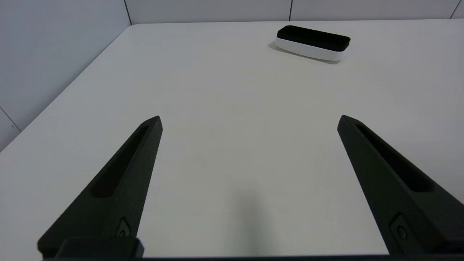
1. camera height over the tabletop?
The camera is at 18.1 cm.
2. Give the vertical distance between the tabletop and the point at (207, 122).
Its height is 0.0 cm.
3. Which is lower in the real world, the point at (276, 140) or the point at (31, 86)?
The point at (276, 140) is lower.
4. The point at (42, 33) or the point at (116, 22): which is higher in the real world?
It's the point at (42, 33).
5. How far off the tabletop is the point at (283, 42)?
It's 1.8 cm up.
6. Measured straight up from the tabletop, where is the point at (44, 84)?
Its height is 2.1 cm.
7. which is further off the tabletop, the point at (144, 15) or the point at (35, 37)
It's the point at (35, 37).
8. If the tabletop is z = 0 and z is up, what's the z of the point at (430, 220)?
Its height is 11.9 cm.
